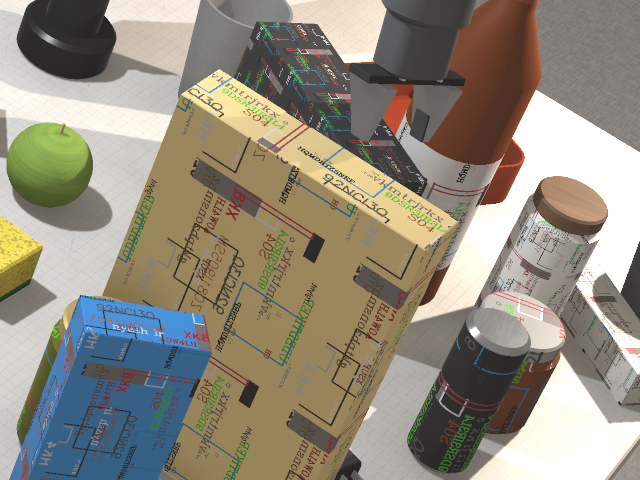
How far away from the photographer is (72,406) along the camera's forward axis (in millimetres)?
1704

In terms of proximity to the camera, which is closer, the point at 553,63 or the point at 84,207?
the point at 84,207

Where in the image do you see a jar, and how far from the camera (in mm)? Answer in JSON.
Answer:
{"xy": [549, 243], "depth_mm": 2069}

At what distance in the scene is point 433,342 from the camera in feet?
6.921

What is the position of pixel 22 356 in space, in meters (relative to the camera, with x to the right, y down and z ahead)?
(-0.225, 0.088, 1.910)

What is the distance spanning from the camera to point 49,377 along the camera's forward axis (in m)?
1.733

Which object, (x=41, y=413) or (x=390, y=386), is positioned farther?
(x=390, y=386)

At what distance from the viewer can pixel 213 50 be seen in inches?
86.84

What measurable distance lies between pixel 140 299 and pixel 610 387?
50.6 cm

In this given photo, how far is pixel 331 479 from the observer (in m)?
1.851

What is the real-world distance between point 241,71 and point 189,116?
0.418m

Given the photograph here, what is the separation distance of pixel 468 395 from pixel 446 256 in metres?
0.217

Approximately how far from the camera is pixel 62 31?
221.5 cm

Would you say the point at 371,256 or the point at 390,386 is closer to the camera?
the point at 371,256

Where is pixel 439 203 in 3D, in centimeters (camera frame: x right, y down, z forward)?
(9.8, -3.0, 206.9)

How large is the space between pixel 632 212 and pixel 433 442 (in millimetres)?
509

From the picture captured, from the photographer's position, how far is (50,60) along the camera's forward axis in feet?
7.256

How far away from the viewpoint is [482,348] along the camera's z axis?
1902mm

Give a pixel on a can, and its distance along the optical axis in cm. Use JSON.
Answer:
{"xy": [468, 390], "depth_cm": 192.4}
